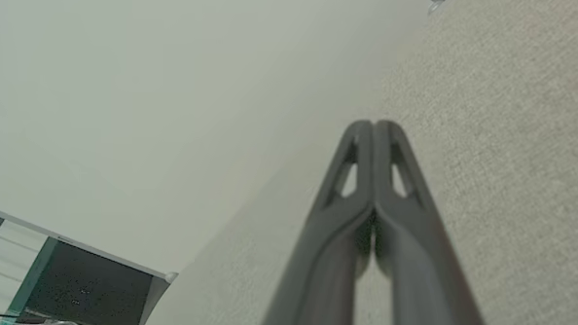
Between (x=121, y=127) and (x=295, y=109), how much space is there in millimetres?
340

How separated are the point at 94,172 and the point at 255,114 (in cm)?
39.7

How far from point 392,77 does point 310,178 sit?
0.117 meters

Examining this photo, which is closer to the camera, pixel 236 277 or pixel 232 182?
pixel 236 277

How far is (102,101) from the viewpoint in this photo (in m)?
0.926

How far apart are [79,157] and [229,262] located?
25.27 inches

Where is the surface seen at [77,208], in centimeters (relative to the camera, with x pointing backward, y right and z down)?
(-118.0, -46.6, 9.7)

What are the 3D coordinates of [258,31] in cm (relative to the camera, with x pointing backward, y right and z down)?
(-76.4, -5.0, -21.0)

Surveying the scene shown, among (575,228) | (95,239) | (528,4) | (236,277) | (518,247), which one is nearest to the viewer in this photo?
(575,228)

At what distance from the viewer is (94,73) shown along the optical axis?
87.9 cm

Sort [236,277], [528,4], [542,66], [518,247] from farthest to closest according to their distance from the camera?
[236,277], [528,4], [542,66], [518,247]

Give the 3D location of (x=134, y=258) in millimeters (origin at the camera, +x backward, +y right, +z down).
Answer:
(-1310, -378, 232)

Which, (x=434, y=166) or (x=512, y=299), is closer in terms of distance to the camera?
(x=512, y=299)

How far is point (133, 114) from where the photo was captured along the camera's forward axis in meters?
0.937

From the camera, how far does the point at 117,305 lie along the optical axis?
93.60 inches

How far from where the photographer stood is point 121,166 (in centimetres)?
105.3

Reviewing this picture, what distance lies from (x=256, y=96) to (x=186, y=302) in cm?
38.9

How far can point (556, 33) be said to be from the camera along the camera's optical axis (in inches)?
8.96

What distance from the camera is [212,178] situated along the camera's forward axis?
104.4cm

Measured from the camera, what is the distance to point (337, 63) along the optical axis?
78.2cm

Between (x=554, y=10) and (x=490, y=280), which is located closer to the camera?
(x=490, y=280)

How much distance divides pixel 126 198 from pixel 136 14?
1.582ft

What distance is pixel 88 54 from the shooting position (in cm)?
85.1
